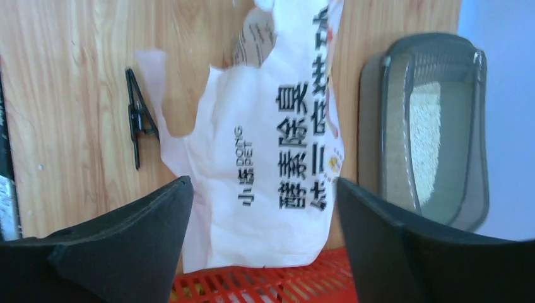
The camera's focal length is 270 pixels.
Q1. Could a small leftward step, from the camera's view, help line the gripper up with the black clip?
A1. yes

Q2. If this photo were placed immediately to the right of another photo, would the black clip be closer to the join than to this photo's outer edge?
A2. yes

